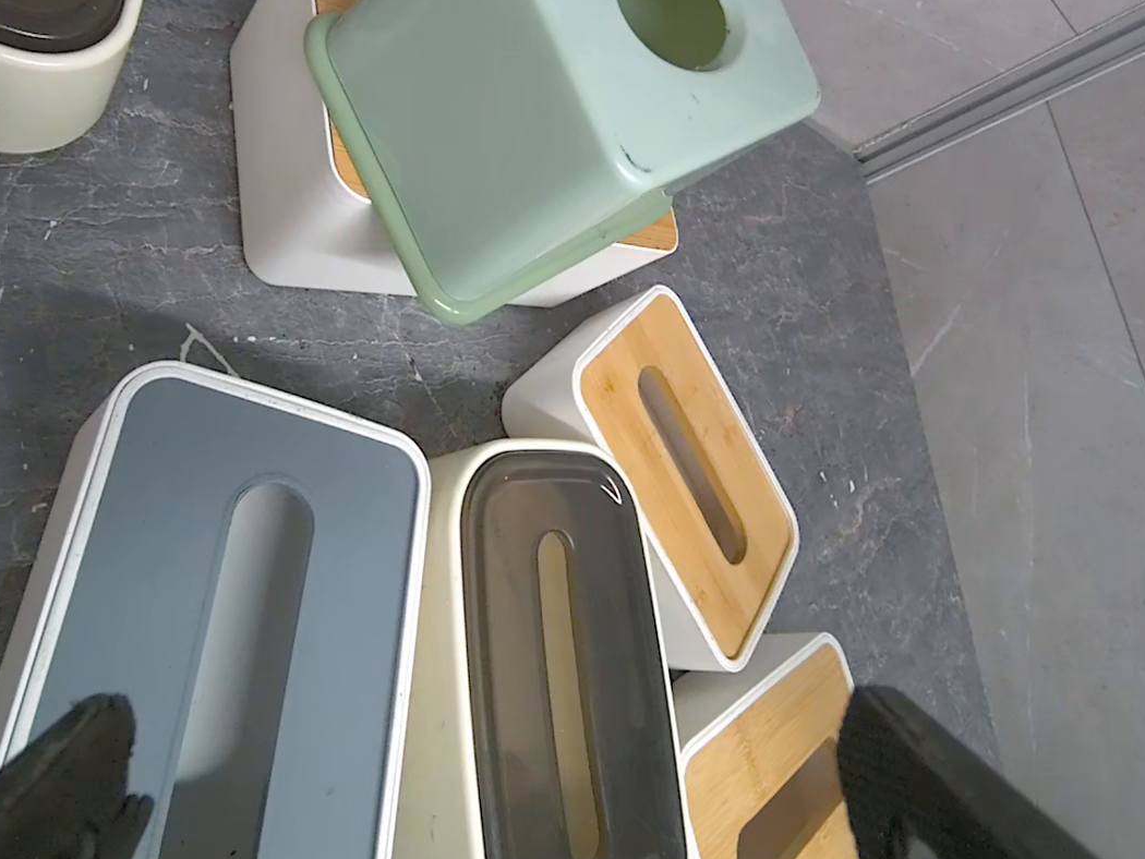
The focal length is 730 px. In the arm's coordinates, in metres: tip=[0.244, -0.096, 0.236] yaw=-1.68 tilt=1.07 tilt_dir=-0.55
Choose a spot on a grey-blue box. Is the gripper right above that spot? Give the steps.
Grey-blue box: pixel (230, 664)
Where the gripper would land: (98, 719)
Error right in the image ≈ 0.025 m
Error up in the image ≈ 0.015 m
Image right, in the arm's axes = (cos(yaw), sin(yaw)) = (cos(-1.68), sin(-1.68)) = (-0.109, -0.994)
Image up, in the arm's axes = (-sin(yaw), cos(yaw)) = (0.994, -0.109)
Move = error right * image right + error up * image up = 0.025 * (-0.109, -0.994) + 0.015 * (0.994, -0.109) = (0.012, -0.026) m
Goal = tip + move = (0.244, -0.096) + (0.012, -0.026) = (0.256, -0.122) m
Distance to move = sqrt(0.012^2 + (-0.026)^2) = 0.029 m
Lined up (within 0.02 m)? 0.029 >= 0.02, so no
